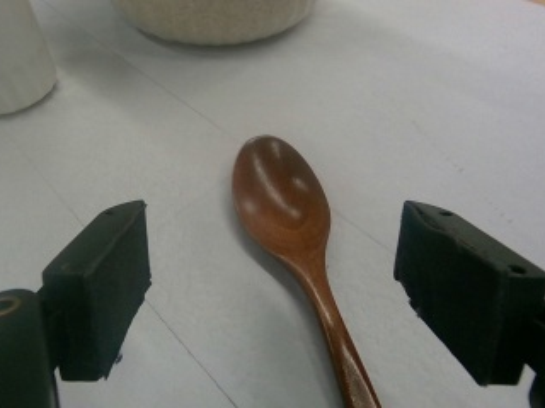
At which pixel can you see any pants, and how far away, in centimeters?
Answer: no pants visible
Please report the distance between the lens and the spoon at pixel (288, 204). Answer in centimeters. Digits only.
Answer: 16.7
Does point (498, 67) fall at a range of less than 10 cm from the camera? Answer yes or no.
Answer: no
Point to any container.
Answer: (212, 17)
